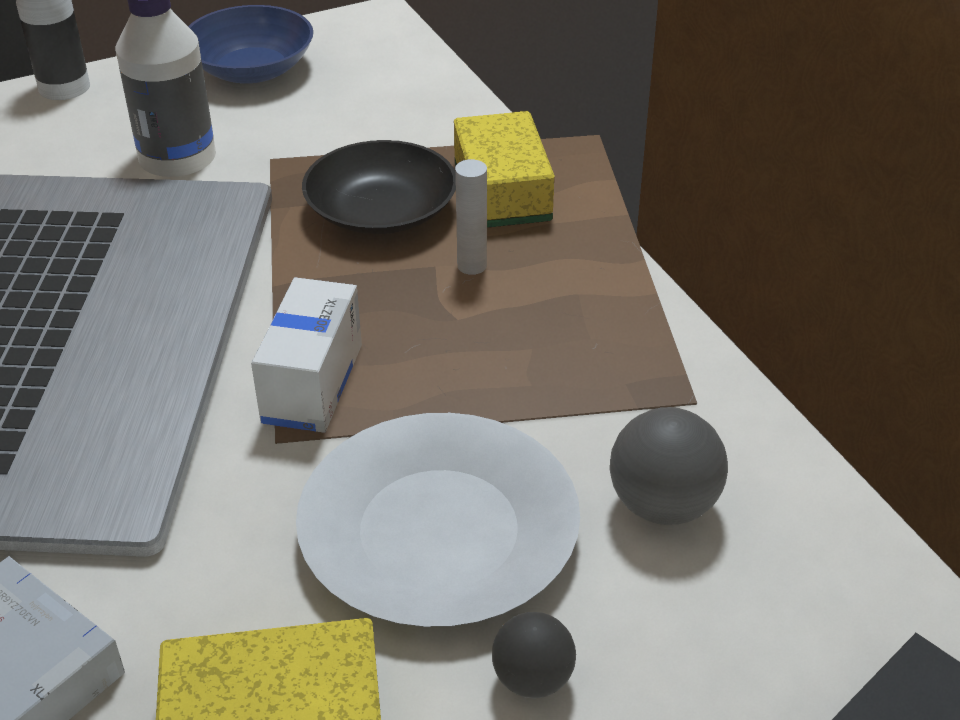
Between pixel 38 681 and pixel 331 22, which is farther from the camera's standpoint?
pixel 331 22

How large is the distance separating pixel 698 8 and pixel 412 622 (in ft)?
2.860

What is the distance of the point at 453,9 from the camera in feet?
8.614

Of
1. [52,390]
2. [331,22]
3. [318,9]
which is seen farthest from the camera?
[318,9]

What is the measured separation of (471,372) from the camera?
86.0cm

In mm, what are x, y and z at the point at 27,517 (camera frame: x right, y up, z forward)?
(-257, -90, 752)

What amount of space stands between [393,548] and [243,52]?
23.34 inches

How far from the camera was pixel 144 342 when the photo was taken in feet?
2.839

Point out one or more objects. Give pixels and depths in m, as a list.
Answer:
- plate (438, 519): 0.763 m
- bowl (379, 186): 1.013 m

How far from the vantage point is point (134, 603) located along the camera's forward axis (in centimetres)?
72.3

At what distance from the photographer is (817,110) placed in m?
1.228

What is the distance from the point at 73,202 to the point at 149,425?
25.7 centimetres

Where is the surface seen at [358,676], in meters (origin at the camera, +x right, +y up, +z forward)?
(-0.059, -0.155, 0.647)

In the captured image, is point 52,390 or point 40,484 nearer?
point 40,484

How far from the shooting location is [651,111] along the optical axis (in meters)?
1.508

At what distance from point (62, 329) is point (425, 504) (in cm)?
28.5

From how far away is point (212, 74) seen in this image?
1.121m

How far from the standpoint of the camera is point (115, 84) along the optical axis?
3.741 ft
